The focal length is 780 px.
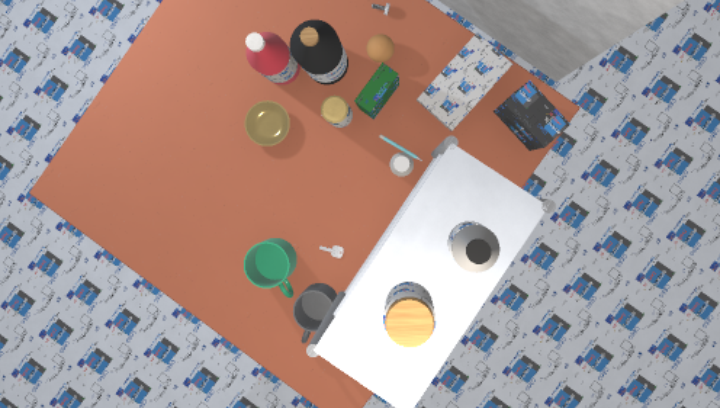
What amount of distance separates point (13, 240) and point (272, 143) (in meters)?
1.447

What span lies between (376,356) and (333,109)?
548 millimetres

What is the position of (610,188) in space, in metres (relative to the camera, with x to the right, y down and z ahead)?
(0.800, -0.051, 2.499)

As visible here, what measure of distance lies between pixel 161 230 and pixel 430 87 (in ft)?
2.073

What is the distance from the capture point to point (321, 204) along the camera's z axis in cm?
161.0

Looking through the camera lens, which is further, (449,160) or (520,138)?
(520,138)

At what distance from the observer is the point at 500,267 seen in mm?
1078

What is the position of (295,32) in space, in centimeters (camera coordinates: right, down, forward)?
(-11.3, -30.1, 135.6)

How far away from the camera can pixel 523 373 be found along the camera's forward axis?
8.314ft

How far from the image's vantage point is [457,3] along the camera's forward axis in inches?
93.87

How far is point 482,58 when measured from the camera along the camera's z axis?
1.546m

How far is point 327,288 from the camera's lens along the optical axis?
5.165ft

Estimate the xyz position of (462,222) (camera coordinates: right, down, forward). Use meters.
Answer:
(0.140, 0.026, 1.071)

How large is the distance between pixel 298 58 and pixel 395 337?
60.4 centimetres

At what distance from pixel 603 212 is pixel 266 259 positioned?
1.319 meters

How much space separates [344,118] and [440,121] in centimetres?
22.0

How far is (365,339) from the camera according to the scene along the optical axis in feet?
3.581

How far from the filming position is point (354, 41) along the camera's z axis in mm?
1595

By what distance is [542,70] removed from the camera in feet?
8.117
